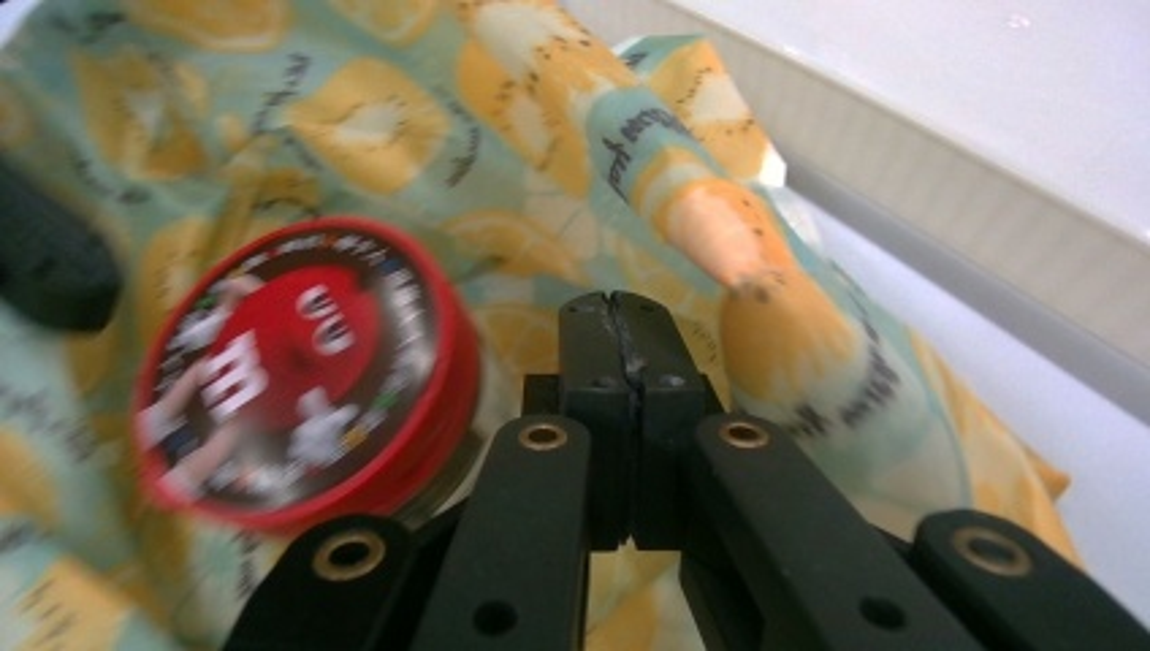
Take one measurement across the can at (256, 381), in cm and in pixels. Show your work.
Real size: about 6.6 cm
Opposite edges: (133, 400), (479, 349)
Size in the image = sqrt((479 - 133)^2 + (400 - 349)^2) = 350 px
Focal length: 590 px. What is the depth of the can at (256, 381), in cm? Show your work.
Distance = focal length * real size / size in the image = 590 * 6.6 / 350 = 11.1 cm
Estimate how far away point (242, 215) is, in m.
0.178
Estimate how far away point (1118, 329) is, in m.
0.152
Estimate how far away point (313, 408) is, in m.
0.102
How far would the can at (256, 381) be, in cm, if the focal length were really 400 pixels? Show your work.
Distance = focal length * real size / size in the image = 400 * 6.6 / 350 = 7.5 cm
